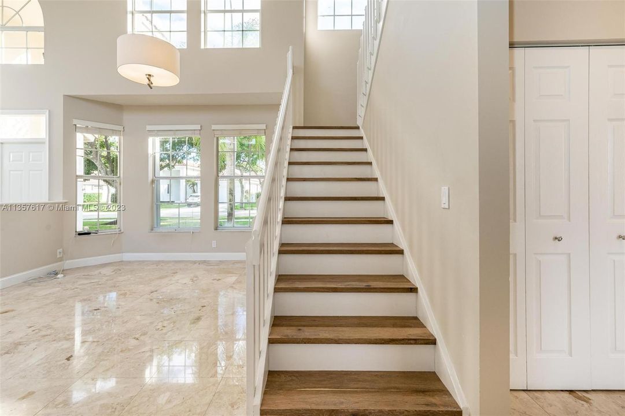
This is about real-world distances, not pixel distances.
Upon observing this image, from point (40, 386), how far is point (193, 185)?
3896mm

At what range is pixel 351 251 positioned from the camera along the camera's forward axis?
2.24 m

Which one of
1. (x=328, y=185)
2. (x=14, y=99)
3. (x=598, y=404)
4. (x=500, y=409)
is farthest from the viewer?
(x=14, y=99)

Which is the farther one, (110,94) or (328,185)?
(110,94)

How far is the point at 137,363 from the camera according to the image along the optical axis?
2107 mm

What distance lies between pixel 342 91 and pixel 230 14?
2284 mm

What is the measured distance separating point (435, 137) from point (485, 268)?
2.67ft

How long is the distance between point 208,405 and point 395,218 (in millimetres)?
1862

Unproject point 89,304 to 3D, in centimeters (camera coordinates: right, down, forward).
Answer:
(-248, 108, 327)

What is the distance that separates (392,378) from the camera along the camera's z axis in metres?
1.64

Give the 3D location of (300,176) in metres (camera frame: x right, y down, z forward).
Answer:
(-0.13, -0.35, 3.23)

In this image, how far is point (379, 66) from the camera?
3072 mm

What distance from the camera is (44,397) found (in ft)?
5.84

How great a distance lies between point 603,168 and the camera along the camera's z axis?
1.78m

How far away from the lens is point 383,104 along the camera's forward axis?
2924 millimetres

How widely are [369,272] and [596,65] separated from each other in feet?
6.31

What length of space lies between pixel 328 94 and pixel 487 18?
451 centimetres

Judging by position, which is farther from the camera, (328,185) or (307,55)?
(307,55)

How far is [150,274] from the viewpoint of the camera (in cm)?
451

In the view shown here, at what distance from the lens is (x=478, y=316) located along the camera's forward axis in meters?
1.33

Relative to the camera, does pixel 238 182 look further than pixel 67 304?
Yes

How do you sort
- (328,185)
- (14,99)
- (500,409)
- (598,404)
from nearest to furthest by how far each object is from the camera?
(500,409) → (598,404) → (328,185) → (14,99)

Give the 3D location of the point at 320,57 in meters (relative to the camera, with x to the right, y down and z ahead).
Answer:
(0.15, -2.85, 5.57)
